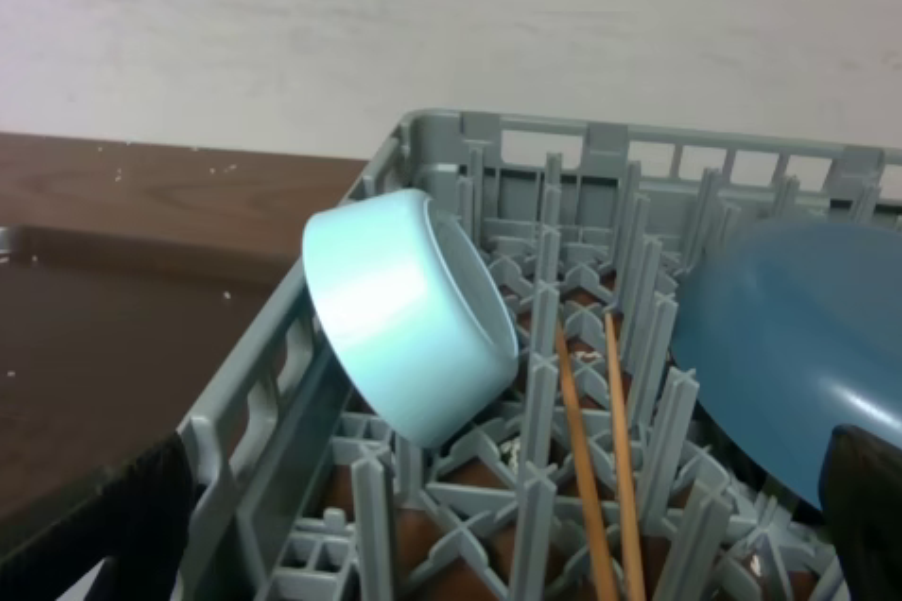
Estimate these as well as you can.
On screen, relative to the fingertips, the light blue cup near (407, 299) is higher.
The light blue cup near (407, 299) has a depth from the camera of 0.231 m.
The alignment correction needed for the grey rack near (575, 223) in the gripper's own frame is 0.050 m to the right and 0.106 m down.
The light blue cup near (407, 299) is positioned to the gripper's left.
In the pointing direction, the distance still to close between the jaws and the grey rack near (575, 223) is 0.382 m.
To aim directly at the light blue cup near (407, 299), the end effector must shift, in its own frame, down.
